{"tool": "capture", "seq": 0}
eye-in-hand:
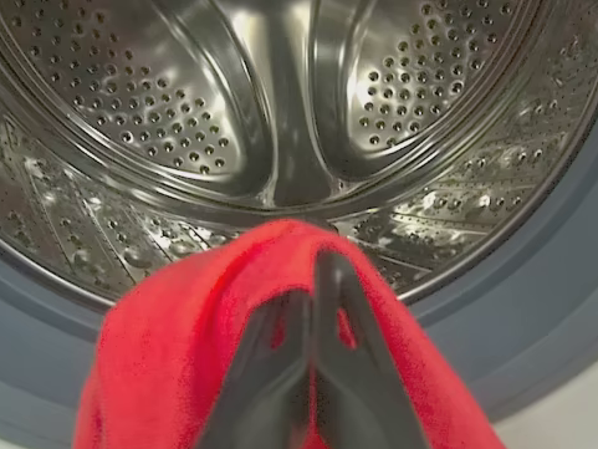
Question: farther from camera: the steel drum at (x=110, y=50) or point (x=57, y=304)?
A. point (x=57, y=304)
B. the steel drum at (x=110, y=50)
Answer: B. the steel drum at (x=110, y=50)

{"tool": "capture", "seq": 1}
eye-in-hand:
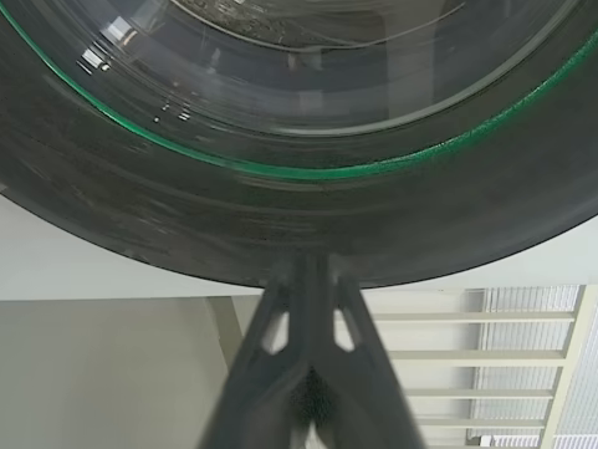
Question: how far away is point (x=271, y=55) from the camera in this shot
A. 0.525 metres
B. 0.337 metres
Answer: B. 0.337 metres

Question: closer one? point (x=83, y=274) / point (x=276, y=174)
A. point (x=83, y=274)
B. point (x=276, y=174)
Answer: B. point (x=276, y=174)

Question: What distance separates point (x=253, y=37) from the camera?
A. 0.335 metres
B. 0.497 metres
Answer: A. 0.335 metres

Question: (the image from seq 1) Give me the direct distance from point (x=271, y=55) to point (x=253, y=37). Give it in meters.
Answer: 0.014 metres

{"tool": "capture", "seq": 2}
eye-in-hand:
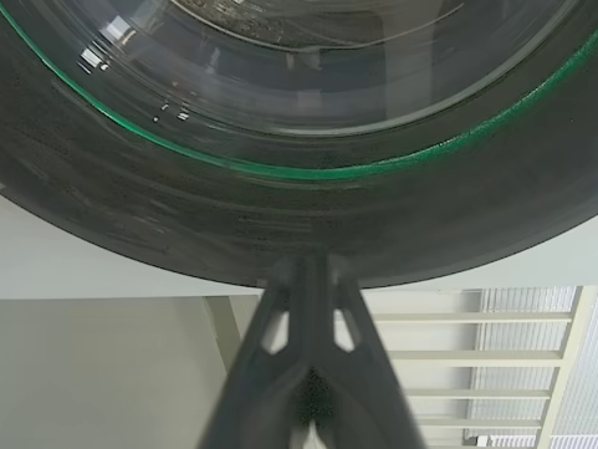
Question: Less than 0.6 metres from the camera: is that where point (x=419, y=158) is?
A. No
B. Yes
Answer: B. Yes

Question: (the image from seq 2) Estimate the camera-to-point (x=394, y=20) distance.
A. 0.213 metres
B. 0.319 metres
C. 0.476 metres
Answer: B. 0.319 metres

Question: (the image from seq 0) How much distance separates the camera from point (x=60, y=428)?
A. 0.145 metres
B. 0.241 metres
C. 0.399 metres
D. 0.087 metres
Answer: B. 0.241 metres

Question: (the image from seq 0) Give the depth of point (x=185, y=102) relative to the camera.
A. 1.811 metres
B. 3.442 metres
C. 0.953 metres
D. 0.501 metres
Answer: D. 0.501 metres

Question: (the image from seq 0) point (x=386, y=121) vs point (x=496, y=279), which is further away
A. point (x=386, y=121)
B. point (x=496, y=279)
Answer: A. point (x=386, y=121)

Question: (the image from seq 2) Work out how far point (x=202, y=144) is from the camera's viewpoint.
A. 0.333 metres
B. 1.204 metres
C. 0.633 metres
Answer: A. 0.333 metres

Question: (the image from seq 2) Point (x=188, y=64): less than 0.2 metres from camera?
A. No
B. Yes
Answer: A. No

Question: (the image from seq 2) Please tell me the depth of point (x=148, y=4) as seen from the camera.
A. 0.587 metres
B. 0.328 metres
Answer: B. 0.328 metres

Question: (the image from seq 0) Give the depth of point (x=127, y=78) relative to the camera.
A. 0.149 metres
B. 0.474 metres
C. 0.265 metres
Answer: B. 0.474 metres

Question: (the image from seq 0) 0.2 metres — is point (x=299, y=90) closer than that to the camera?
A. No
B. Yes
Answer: A. No

